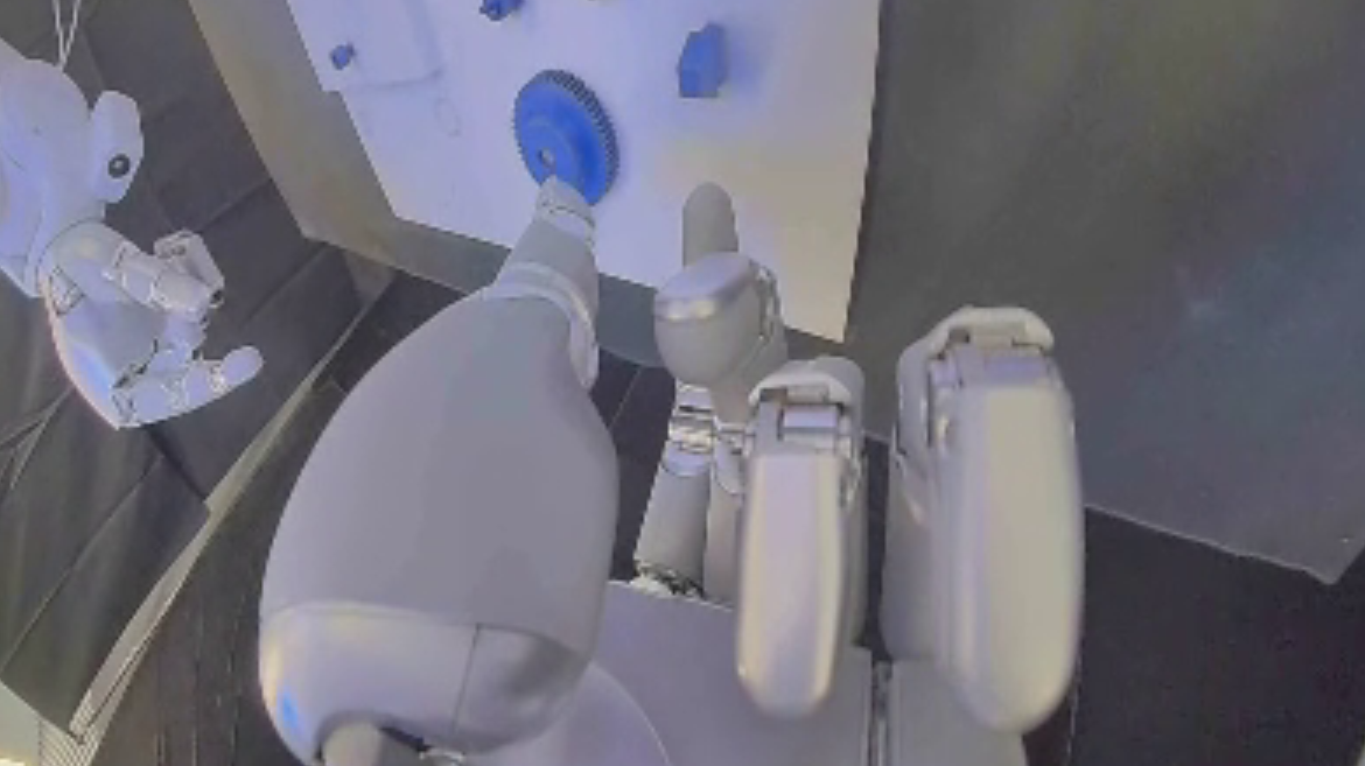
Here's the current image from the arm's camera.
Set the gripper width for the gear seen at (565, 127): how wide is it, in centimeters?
The gear seen at (565, 127): about 6 centimeters.
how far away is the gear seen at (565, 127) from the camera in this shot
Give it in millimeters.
213 millimeters or so.
